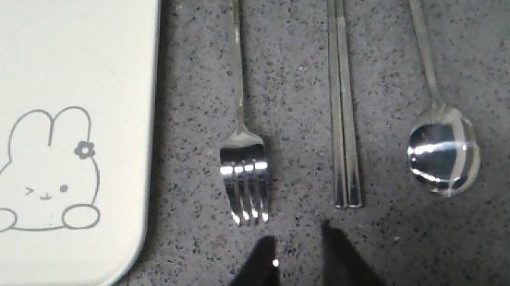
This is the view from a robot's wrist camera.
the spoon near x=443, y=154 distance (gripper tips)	5.6 in
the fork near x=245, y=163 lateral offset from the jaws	left by 1.1 in
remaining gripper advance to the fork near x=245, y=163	4.7 in
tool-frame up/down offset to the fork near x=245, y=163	down by 0.9 in
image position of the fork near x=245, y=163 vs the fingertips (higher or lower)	higher
